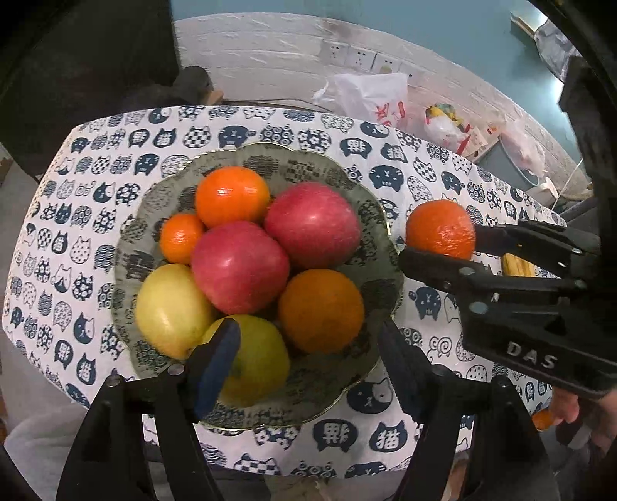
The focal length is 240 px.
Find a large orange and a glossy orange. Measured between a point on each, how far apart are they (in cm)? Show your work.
Large orange: pixel (321, 310), depth ≈ 14.9 cm
Glossy orange: pixel (231, 197), depth ≈ 17.8 cm
Difference in the image plane ≈ 10.8 cm
Depth difference = 17.8 - 14.9 = 2.9 cm
Straight-line distance = √(difference in the image plane² + depth difference²) = √(10.8² + 2.9²) = 11.2 cm
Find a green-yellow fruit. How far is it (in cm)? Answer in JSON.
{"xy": [258, 366], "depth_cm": 11.9}
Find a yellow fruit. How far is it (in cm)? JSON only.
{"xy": [170, 308], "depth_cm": 14.1}
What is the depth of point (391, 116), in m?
0.590
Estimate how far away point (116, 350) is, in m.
0.164
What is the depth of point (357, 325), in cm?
15.6
